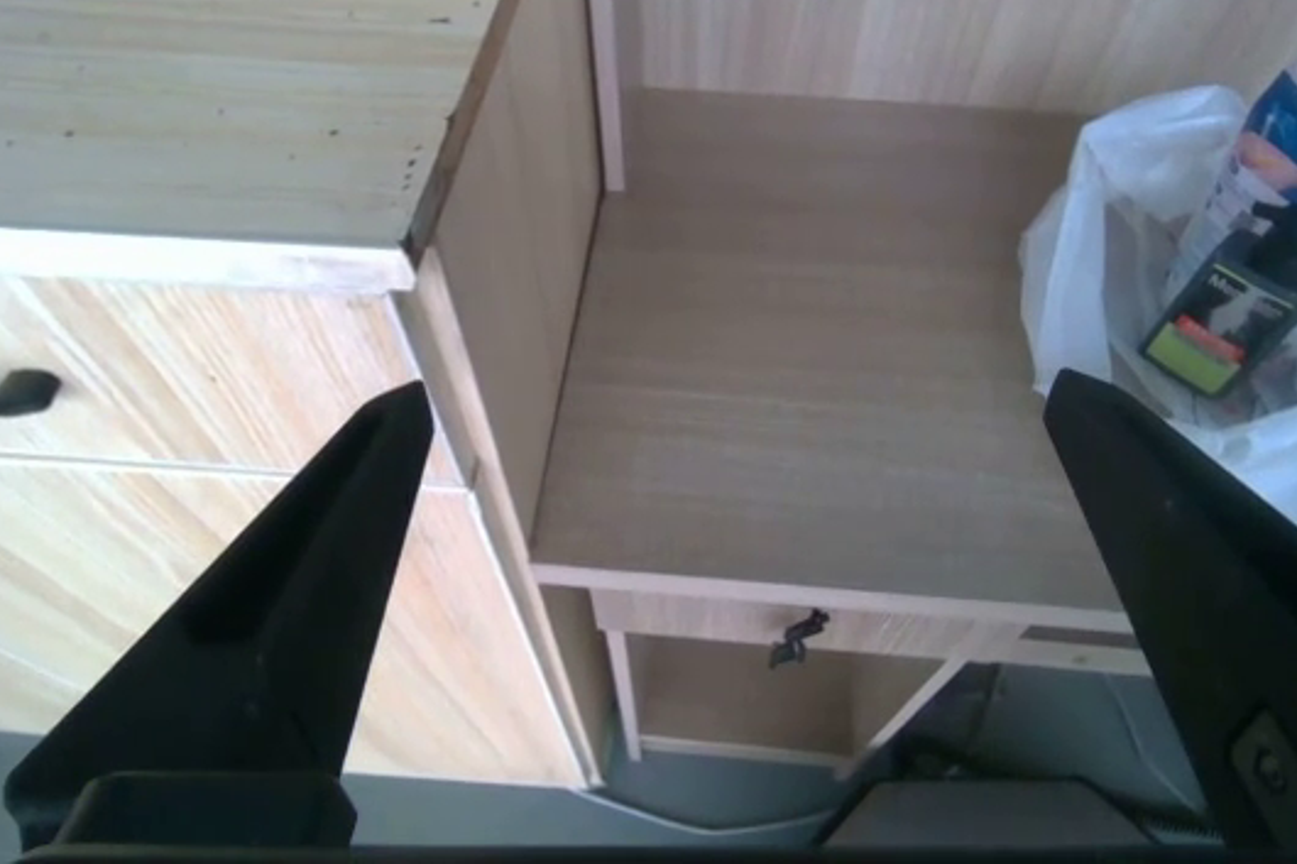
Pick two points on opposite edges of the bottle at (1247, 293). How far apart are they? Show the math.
Real size ≈ 6.0 cm
Endpoints: (1209, 257), (1288, 331)
Size in pixels = √((1288 - 1209)² + (331 - 257)²) = 108 px
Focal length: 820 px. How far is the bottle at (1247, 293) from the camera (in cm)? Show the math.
Distance from the camera = focal length × real size / size in pixels = 820 × 6.0 / 108 = 45.6 cm
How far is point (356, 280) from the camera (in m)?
0.254
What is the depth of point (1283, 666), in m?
0.081
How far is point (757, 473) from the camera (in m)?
0.497
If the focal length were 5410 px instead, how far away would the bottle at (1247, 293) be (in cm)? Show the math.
Distance from the camera = focal length × real size / size in pixels = 5410 × 6.0 / 108 = 300.6 cm
